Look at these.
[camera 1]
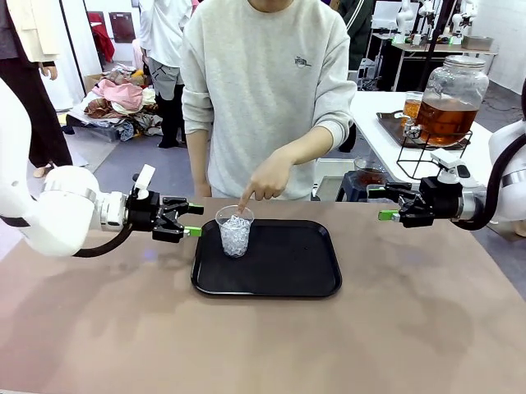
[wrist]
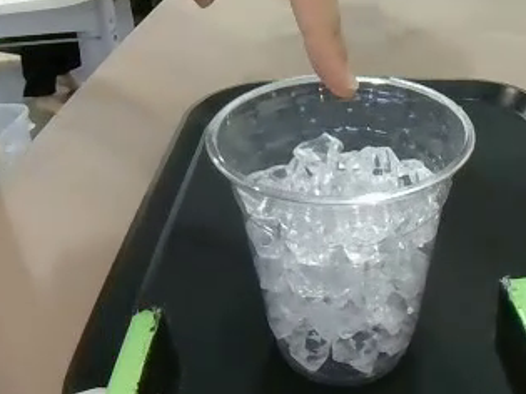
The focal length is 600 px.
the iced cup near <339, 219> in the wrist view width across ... 7.4 cm
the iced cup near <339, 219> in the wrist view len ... 10.5 cm
